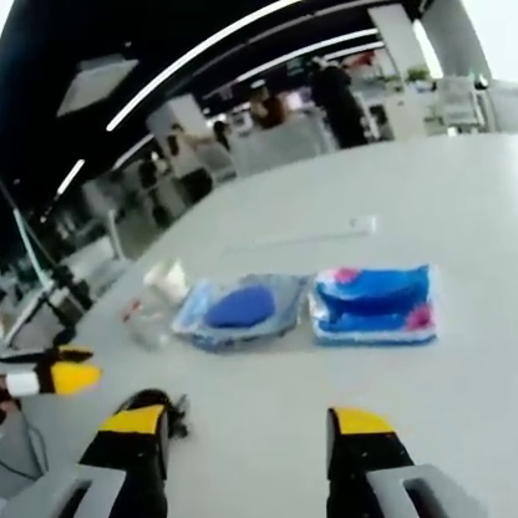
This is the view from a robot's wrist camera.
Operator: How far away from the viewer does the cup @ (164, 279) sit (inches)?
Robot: approximately 15 inches
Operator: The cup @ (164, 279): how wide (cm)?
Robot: approximately 6 centimetres
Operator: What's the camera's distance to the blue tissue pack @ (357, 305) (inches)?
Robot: approximately 10 inches
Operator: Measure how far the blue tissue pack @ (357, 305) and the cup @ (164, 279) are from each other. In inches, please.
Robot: approximately 11 inches
